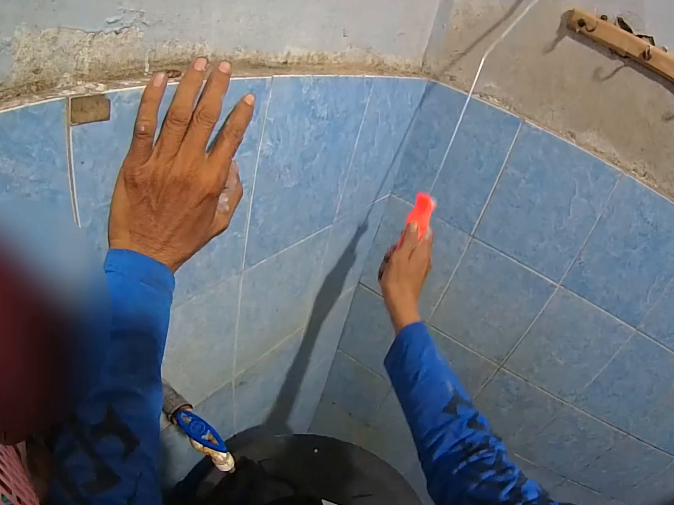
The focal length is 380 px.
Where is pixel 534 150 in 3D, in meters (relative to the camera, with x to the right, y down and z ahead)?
(0.338, -0.170, 0.563)

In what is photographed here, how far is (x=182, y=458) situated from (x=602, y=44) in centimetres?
99.3

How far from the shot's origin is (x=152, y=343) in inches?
10.06

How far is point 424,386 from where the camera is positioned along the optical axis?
42.7cm

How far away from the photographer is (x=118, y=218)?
0.26 meters

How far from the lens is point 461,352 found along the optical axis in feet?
2.72

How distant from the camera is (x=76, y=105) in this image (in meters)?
0.19

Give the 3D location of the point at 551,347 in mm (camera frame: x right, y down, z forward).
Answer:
(440, 209, 673)

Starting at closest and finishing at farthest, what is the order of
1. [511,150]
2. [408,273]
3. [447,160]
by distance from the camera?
[408,273] < [511,150] < [447,160]

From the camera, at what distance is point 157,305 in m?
0.27

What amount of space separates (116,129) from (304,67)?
9.99 inches

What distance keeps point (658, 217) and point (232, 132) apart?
0.67 metres

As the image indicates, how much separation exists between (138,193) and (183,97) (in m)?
0.08

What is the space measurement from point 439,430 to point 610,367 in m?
0.50

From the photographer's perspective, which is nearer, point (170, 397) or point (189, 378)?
point (170, 397)

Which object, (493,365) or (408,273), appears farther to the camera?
(493,365)

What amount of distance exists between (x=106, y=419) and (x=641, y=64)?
2.579ft

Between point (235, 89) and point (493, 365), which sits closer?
point (235, 89)

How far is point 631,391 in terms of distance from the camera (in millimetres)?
583

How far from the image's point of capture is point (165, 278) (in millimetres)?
275

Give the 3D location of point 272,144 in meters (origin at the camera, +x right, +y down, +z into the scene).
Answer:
(-0.070, -0.116, 0.391)

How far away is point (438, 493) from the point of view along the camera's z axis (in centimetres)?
33.8

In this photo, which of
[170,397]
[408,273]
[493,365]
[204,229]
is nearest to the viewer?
[204,229]
